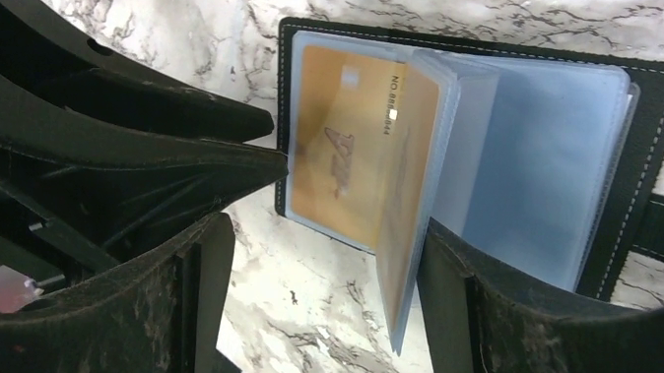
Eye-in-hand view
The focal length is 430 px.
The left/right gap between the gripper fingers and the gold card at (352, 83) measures 0.012 m right.
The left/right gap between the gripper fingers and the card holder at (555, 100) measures 0.078 m right.
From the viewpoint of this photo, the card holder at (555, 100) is 0.140 m away.
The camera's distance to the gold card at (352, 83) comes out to 0.182 m.
